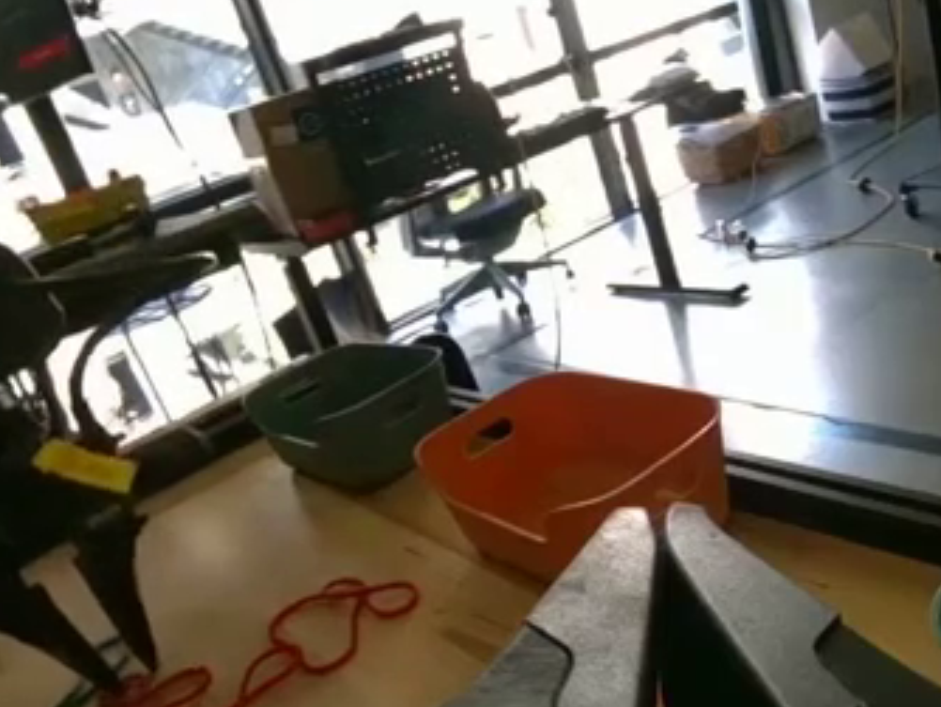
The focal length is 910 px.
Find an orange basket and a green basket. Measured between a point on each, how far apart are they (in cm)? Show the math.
Orange basket: pixel (576, 446), depth ≈ 51.6 cm
Green basket: pixel (339, 429), depth ≈ 57.2 cm
Gap across the image ≈ 14.9 cm
Depth gap = 57.2 − 51.6 = 5.6 cm
Distance = √(gap across the image² + depth gap²) = √(14.9² + 5.6²) = 15.9 cm
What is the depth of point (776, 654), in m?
0.068
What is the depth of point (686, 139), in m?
4.633
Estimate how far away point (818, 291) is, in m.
3.185
